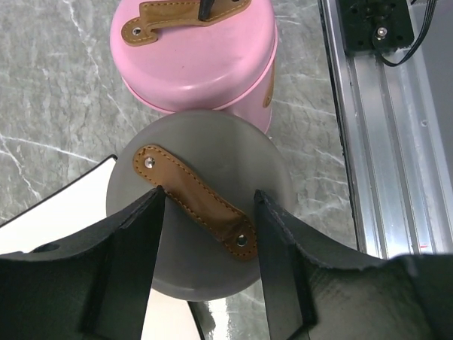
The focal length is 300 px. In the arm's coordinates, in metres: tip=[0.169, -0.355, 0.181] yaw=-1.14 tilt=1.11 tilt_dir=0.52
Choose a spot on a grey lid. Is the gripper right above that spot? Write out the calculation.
Grey lid: at (229, 149)
Spot straight below the gripper: (208, 196)
Error right in the picture ~ 0.009 m
Error up in the picture ~ 0.025 m
Picture right, in the arm's axes = (cos(yaw), sin(yaw)) = (cos(-1.14), sin(-1.14)) = (0.418, -0.909)
Picture up, in the arm's axes = (-sin(yaw), cos(yaw)) = (0.909, 0.418)
Move = error right * picture right + error up * picture up = 0.009 * (0.418, -0.909) + 0.025 * (0.909, 0.418) = (0.026, 0.002) m
New position = tip + move = (0.169, -0.355) + (0.026, 0.002) = (0.195, -0.353) m
Length of the move = sqrt(0.026**2 + 0.002**2) = 0.026 m
Lined up (within 0.02 m)? 0.026 >= 0.02, so no
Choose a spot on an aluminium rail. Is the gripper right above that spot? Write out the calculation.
Aluminium rail: at (372, 129)
Spot straight below the gripper: (208, 196)
Error right in the picture ~ 0.137 m
Error up in the picture ~ 0.087 m
Picture right, in the arm's axes = (cos(yaw), sin(yaw)) = (cos(-1.14), sin(-1.14)) = (0.418, -0.909)
Picture up, in the arm's axes = (-sin(yaw), cos(yaw)) = (0.909, 0.418)
Move = error right * picture right + error up * picture up = 0.137 * (0.418, -0.909) + 0.087 * (0.909, 0.418) = (0.136, -0.088) m
New position = tip + move = (0.169, -0.355) + (0.136, -0.088) = (0.305, -0.443) m
Length of the move = sqrt(0.136**2 + (-0.088)**2) = 0.162 m
Lined up (within 0.02 m)? 0.162 >= 0.02, so no
